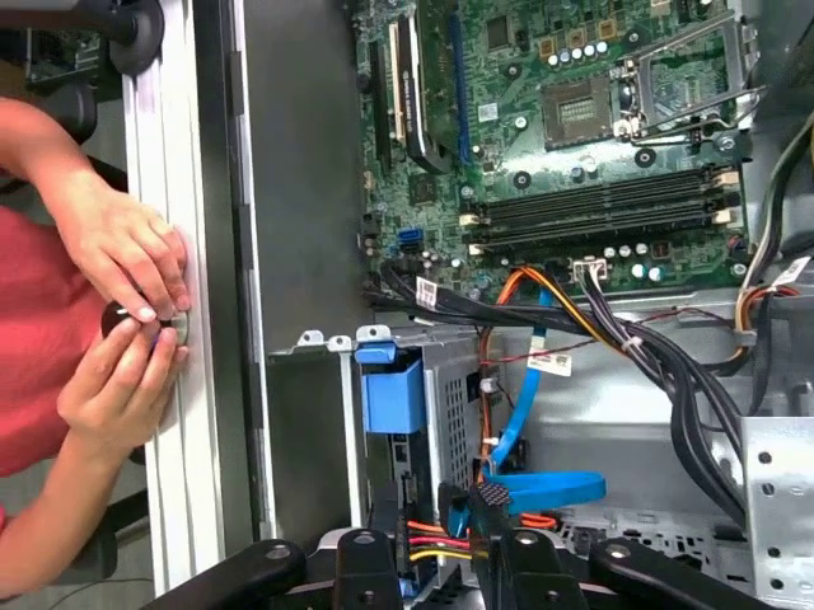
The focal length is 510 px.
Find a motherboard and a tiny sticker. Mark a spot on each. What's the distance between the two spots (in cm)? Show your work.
Motherboard: at (557, 136), depth ≈ 32.9 cm
Tiny sticker: at (487, 113), depth ≈ 35.0 cm
Offset in the image plane ≈ 4.8 cm
Depth offset = 35.0 - 32.9 = 2.1 cm
Distance = √(offset in the image plane² + depth offset²) = √(4.8² + 2.1²) = 5.2 cm
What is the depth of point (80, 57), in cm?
174.0
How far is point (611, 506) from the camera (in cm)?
33.2
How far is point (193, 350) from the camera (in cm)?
49.5
